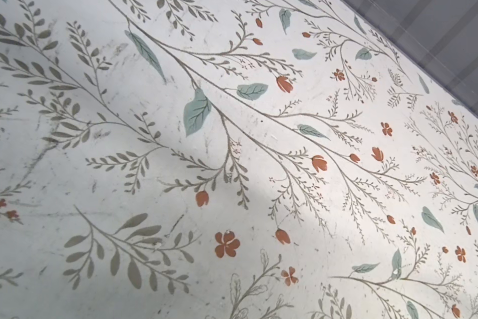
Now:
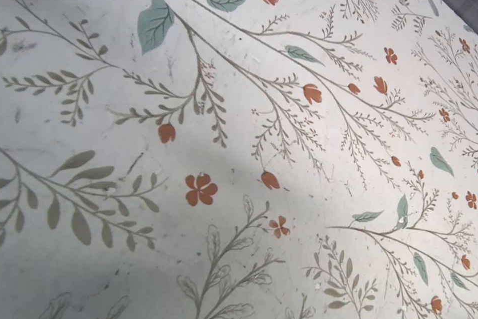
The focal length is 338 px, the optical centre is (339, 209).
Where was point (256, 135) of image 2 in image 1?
[272, 199]
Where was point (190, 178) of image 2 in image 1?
[219, 235]
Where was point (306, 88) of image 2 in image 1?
[314, 159]
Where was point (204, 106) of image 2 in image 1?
[231, 176]
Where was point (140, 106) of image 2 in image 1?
[183, 177]
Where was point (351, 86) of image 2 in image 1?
[352, 156]
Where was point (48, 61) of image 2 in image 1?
[118, 145]
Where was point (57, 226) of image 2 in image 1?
[117, 273]
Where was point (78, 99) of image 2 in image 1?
[137, 173]
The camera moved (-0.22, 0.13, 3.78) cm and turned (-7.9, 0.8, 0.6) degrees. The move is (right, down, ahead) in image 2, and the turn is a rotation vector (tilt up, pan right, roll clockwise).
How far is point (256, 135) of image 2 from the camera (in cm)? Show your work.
In image 1: (272, 199)
Lens distortion: small, but non-square pixels can throw off triangulation
Depth by eye ≈ 20.0 cm
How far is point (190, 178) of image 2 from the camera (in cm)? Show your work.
In image 1: (219, 235)
Lens distortion: small
Without the rotation = (219, 235) rotated by (7.9, -0.8, -0.6) degrees = (214, 190)
Parallax in x = 214 − 190 = 24 px
Pixels from centre = 214 − 339 = -125 px
Depth = (focal length × move right − pixels from centre × move ahead) ÷ parallax = (338 × (-0.22) − (-125) × 3.78) ÷ 24 = (-74.36 − (-472.5)) ÷ 24 = 398.14 ÷ 24 = 16.6 cm
